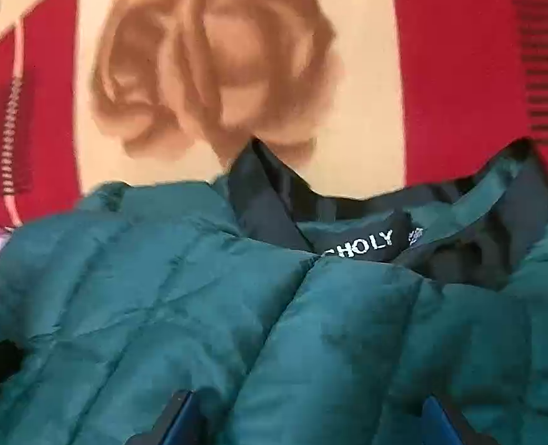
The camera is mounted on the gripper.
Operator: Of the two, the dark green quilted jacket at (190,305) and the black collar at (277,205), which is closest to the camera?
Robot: The dark green quilted jacket
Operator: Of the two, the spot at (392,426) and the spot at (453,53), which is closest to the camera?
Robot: The spot at (392,426)
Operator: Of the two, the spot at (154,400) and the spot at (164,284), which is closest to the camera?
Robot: The spot at (154,400)
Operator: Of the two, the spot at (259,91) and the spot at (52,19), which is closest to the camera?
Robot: The spot at (259,91)
